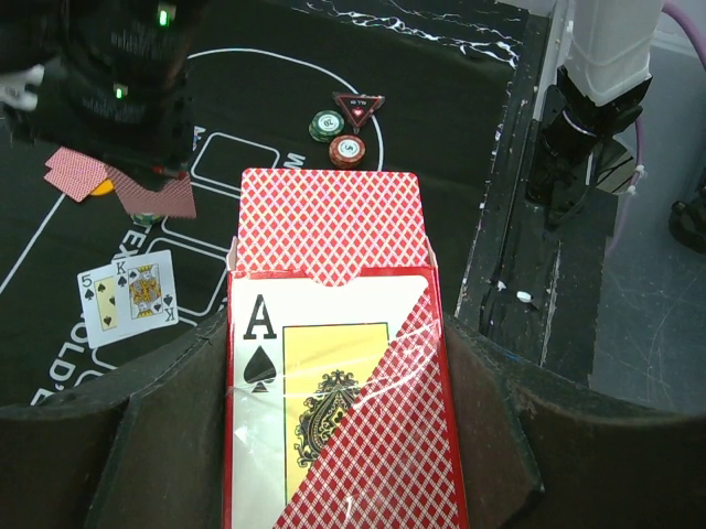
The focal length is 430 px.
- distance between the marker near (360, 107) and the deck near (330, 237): 47.5 centimeters.
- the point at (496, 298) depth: 49.4 centimeters.
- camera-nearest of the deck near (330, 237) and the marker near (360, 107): The deck.
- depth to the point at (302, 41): 61.9 centimeters.
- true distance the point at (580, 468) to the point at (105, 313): 50.5 centimeters.
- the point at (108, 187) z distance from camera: 50.9 centimeters.
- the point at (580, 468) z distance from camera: 3.0 centimeters.
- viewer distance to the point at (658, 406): 45.6 centimeters.
